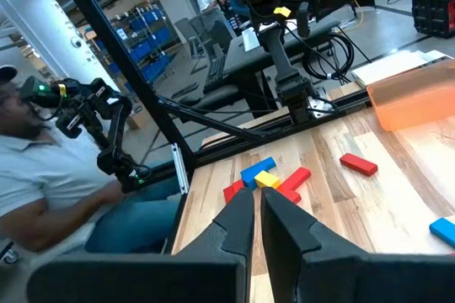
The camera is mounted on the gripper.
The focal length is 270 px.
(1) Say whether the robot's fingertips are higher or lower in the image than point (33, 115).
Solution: lower
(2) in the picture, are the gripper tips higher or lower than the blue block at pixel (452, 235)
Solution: higher
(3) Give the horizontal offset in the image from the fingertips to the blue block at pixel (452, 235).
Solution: 0.290 metres right
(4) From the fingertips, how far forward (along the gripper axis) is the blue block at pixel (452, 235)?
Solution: 0.207 metres
